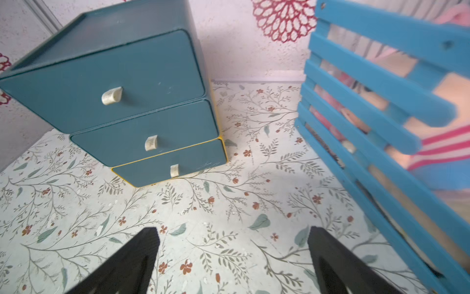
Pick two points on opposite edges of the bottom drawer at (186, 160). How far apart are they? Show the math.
Physical size ≈ 18.7 cm
Edge pixels: (123, 178), (224, 150)
Apparent size = √((224 - 123)² + (178 - 150)²) = 105 px
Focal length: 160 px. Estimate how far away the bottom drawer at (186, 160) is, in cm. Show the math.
Distance = focal length × physical size / apparent size = 160 × 18.7 / 105 = 28.5 cm
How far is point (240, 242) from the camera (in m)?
0.244
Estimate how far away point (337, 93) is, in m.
0.215
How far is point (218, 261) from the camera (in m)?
0.235
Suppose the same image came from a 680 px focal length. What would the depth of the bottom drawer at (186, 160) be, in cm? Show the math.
Distance = focal length × physical size / apparent size = 680 × 18.7 / 105 = 121.1 cm
